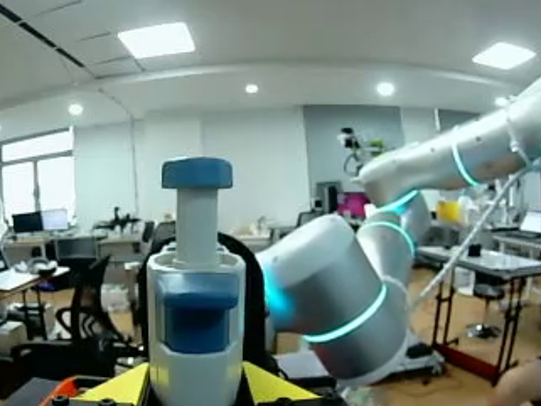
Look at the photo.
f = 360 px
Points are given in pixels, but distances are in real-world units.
(1) Can you estimate how far the spot at [21, 243] is from the spot at [54, 174]?
Solution: 127 centimetres
(2) Can you tell if the spot at [218, 5] is more than 100 centimetres away from the camera? (yes/no)
Solution: yes
(3) Report the depth value at the spot at [297, 63].
Solution: 376 centimetres
(4) Which one is farther, camera-wise: the spot at [54, 174] or the spot at [307, 24]?
Solution: the spot at [54, 174]
(5) Is the spot at [231, 0] more than 100 centimetres from where the picture was taken? (yes/no)
Solution: yes
